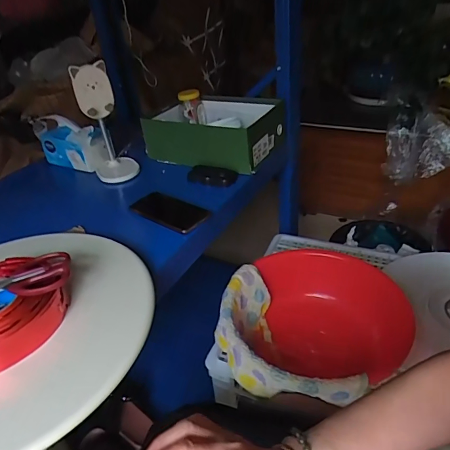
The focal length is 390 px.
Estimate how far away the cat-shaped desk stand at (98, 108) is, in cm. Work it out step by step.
Endpoints: (83, 65), (122, 182)
Real span: about 28.7 cm
Span in pixels = sqrt((122 - 83)^2 + (182 - 65)^2) = 123 px
Distance = focal length * real span / span in pixels = 390 * 28.7 / 123 = 91.0 cm
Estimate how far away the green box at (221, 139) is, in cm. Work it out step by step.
Endpoints: (141, 128), (284, 133)
Real span: about 36.5 cm
Span in pixels = sqrt((284 - 141)^2 + (133 - 128)^2) = 143 px
Distance = focal length * real span / span in pixels = 390 * 36.5 / 143 = 99.5 cm
